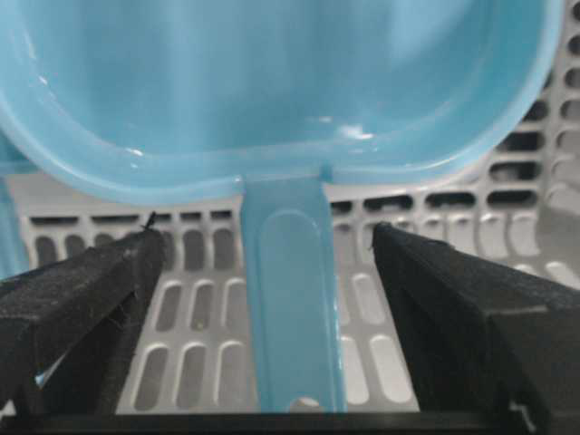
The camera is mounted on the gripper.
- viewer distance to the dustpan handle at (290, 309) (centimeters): 16.3
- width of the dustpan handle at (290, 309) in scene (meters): 0.025
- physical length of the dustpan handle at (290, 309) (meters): 0.066
